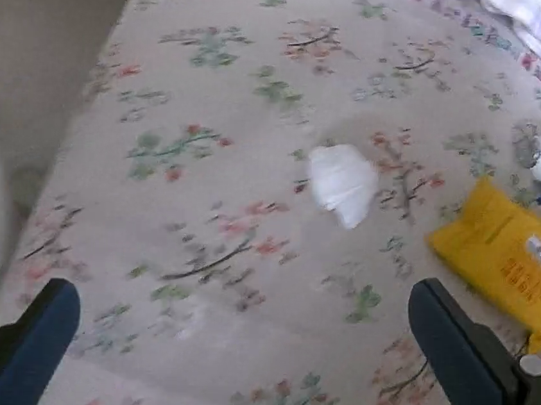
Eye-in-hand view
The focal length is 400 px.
**Measuring how far the white tissue is from the yellow pouch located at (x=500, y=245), with the tape's end hooked on the yellow pouch, which way does the tape run across the photo: left or right?**
left

**From the camera's view, which way should the white tissue not be slid if it is meant to get closer to the yellow pouch sideways: left or right?**
left

